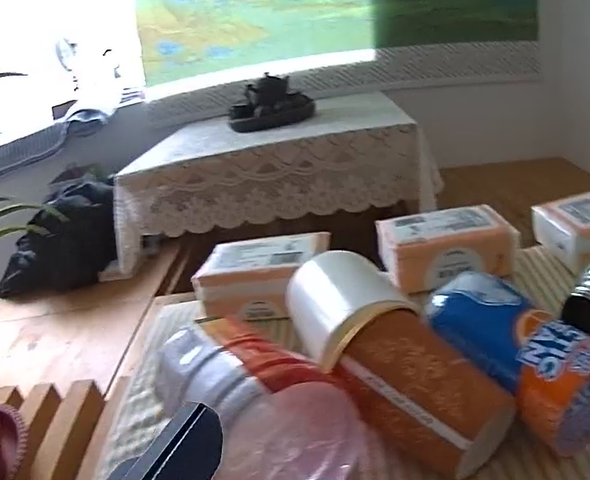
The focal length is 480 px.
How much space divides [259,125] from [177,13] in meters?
0.719

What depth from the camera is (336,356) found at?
0.246 metres

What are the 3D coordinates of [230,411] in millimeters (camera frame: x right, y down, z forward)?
(-30, 70, 193)

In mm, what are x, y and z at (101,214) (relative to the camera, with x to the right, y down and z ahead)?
(-549, -73, 1278)

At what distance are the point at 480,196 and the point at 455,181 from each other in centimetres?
18.6

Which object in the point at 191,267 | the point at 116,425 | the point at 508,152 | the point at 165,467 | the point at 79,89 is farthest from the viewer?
the point at 79,89

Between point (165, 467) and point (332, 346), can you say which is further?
point (332, 346)

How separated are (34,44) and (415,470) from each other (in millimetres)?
2730

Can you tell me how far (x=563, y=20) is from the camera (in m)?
1.447

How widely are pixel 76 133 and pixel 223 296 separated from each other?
5.194ft

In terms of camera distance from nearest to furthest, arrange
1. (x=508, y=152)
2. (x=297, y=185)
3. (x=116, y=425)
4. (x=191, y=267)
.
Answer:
1. (x=116, y=425)
2. (x=297, y=185)
3. (x=191, y=267)
4. (x=508, y=152)

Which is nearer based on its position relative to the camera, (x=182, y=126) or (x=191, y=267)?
(x=191, y=267)

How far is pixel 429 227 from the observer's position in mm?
411

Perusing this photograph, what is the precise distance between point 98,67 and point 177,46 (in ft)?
3.033

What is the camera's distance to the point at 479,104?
5.385ft

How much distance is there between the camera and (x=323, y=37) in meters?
1.584

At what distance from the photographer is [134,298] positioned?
1.195 meters

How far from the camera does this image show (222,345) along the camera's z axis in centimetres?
24.0

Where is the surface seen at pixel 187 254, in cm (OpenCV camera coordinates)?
(-32.5, 3.9, 141.9)

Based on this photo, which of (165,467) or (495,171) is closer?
(165,467)

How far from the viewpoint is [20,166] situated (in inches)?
69.62

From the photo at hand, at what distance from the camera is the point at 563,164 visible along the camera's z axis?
63.40 inches

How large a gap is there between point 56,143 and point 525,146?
1845mm
